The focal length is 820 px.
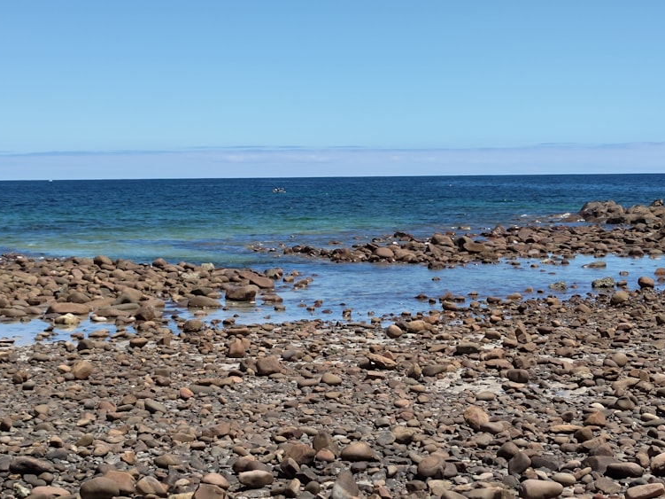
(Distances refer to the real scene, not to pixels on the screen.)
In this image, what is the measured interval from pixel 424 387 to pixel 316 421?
1.78 meters

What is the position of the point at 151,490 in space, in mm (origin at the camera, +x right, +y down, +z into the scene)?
(-1411, 1882, 6353)

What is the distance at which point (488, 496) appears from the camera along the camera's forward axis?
6.24 metres

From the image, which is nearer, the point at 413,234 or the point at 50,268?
the point at 50,268

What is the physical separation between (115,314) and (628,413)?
31.6 feet

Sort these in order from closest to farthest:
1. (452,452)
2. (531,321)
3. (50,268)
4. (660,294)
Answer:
(452,452)
(531,321)
(660,294)
(50,268)

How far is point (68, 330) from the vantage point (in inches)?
543

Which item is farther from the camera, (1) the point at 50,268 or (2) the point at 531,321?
(1) the point at 50,268

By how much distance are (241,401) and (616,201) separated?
66439 mm

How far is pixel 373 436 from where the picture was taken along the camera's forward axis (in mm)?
7745

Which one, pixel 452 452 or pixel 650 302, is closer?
pixel 452 452

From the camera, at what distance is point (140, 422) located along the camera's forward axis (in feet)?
26.6

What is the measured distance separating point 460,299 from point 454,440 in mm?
9735

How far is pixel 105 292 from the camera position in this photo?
17418mm

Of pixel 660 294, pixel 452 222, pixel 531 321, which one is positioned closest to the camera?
pixel 531 321

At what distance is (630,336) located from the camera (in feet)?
40.8

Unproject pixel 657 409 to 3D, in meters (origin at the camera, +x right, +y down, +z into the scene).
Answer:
(3.29, 1.62, 8.41)

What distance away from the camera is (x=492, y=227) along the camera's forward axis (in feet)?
133

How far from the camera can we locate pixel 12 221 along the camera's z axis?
151ft

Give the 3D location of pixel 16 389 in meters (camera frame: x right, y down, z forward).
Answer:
(-3.71, 1.64, 9.49)

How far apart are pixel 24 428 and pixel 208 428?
182 cm

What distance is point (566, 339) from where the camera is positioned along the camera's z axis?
12.1m

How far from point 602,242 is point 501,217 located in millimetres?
18100
